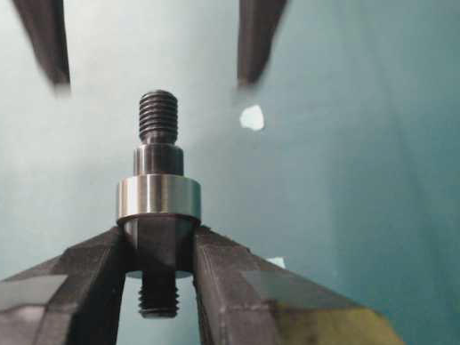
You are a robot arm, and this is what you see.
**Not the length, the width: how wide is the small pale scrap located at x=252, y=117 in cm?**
It measures about 1.2 cm.

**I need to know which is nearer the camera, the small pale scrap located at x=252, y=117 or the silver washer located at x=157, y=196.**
The silver washer is closer to the camera.

